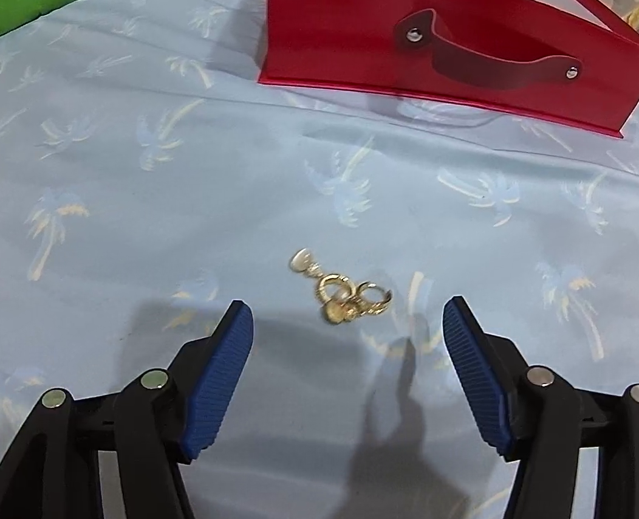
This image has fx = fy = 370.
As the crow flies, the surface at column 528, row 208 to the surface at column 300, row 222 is 13 centimetres.
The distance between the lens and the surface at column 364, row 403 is 13 centimetres.
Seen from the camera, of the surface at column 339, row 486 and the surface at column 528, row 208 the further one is the surface at column 528, row 208.
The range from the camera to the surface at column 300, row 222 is 17 centimetres.
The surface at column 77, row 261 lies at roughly 15 centimetres from the camera.
